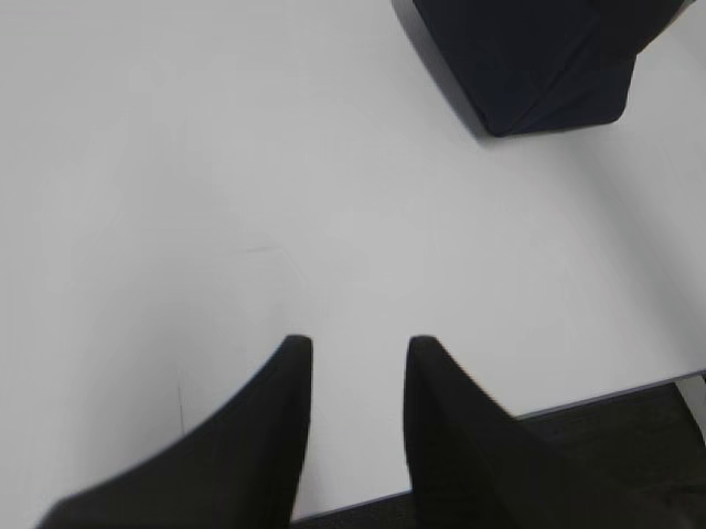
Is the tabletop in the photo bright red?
No, the tabletop is white.

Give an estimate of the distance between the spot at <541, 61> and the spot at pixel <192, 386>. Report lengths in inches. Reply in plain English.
Straight-line distance, the spot at <541, 61> to the spot at pixel <192, 386>: 13.7 inches.

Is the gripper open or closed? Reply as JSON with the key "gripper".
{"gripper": "open"}

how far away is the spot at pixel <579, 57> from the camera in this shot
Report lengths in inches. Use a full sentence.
The camera sees the spot at pixel <579, 57> at a depth of 15.7 inches.

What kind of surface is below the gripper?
It is a smooth, pale tabletop with a few faint marks on it.

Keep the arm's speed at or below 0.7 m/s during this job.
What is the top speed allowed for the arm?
0.7 m/s

